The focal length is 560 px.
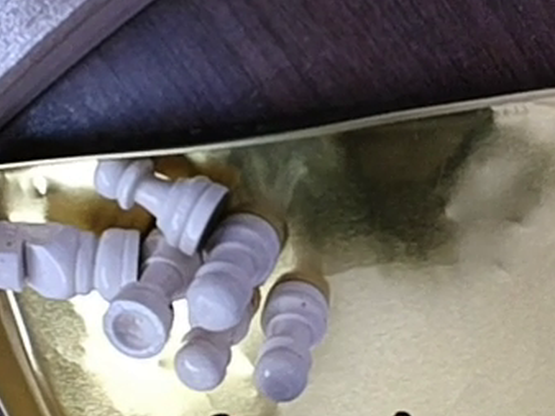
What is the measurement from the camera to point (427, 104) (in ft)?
0.362

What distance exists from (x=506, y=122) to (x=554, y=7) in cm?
2.6

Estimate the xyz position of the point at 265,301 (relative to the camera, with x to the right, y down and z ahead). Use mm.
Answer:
(-3, 21, 126)

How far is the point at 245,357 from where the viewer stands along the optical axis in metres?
0.136

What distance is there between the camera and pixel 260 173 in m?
0.117

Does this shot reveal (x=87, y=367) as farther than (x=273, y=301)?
Yes

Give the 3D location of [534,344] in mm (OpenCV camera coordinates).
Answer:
(63, 35, 126)

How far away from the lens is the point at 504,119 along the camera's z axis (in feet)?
0.353

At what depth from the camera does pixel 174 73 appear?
114mm

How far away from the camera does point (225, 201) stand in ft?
0.391

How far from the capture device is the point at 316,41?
10.8 cm

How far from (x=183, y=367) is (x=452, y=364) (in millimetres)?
66

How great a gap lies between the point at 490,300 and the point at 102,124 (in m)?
0.097

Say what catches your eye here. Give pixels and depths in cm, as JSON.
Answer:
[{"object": "gold tray", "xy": [506, 209], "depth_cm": 11.5}]

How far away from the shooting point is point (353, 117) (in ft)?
0.371

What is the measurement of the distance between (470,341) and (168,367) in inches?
2.99

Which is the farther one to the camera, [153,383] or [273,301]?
[153,383]
